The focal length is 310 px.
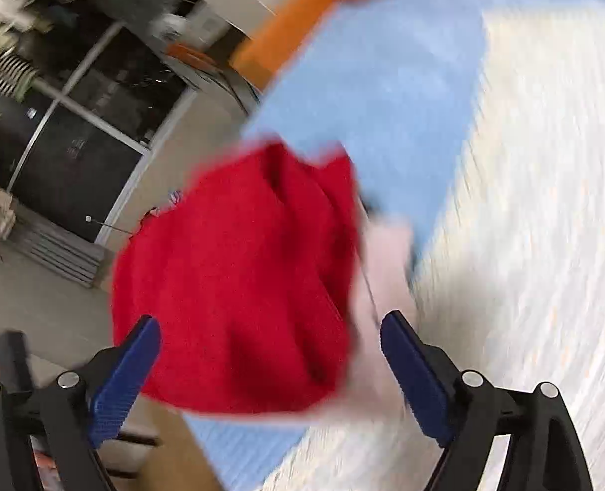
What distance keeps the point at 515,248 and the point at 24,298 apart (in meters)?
2.171

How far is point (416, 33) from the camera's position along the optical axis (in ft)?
1.525

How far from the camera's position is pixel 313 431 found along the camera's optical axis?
0.293m

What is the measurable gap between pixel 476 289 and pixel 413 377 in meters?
0.203

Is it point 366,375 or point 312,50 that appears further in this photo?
point 312,50

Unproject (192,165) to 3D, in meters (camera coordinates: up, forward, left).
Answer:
(0.639, 2.279, 0.871)

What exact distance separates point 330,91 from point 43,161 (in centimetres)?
233.4

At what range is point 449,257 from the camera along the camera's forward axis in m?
0.282

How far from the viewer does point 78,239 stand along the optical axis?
1856 millimetres

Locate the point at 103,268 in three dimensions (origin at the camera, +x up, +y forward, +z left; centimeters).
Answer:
(-20.9, 210.6, 160.0)

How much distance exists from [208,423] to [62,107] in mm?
2469

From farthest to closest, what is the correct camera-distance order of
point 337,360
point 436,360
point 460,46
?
point 460,46 > point 337,360 > point 436,360

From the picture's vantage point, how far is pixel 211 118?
2256mm

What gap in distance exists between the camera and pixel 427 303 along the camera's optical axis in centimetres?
27.8

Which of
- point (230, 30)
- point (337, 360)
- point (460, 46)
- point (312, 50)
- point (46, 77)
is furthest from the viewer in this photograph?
point (46, 77)

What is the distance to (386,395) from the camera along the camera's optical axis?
20.7 cm

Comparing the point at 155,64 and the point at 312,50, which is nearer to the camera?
the point at 312,50

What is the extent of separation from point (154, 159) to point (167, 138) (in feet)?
0.637

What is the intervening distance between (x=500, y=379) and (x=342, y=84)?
0.554 metres

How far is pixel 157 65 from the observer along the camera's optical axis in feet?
6.541

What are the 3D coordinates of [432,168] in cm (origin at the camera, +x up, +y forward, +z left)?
(9.1, 33.8, -15.9)

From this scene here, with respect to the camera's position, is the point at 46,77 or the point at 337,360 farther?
the point at 46,77

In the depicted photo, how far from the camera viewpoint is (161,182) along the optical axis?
2182 mm
